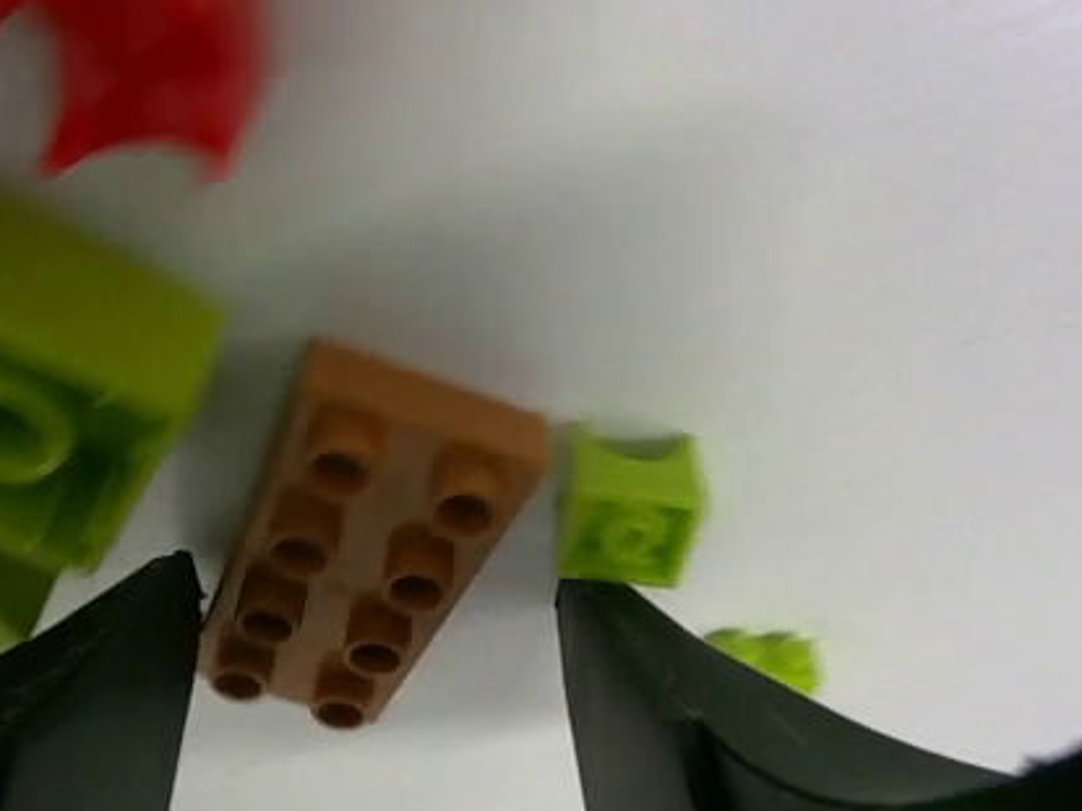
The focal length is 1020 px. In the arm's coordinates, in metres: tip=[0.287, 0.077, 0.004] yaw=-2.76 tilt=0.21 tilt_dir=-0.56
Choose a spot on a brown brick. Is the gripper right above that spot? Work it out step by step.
Brown brick: pixel (374, 569)
Spot straight below the gripper: (375, 582)
Error right in the picture ≈ 0.002 m
Error up in the picture ≈ 0.012 m
Picture right, in the arm's axes = (cos(yaw), sin(yaw)) = (cos(-2.76), sin(-2.76)) = (-0.928, -0.372)
Picture up, in the arm's axes = (-sin(yaw), cos(yaw)) = (0.372, -0.928)
Move = error right × picture right + error up × picture up = 0.002 × (-0.928, -0.372) + 0.012 × (0.372, -0.928) = (0.003, -0.012) m
Target = tip + move = (0.287, 0.077) + (0.003, -0.012) = (0.290, 0.065) m
Distance to move = √(0.003² + (-0.012)²) = 0.012 m
Lined up (within 0.02 m)? 0.012 < 0.02, so yes
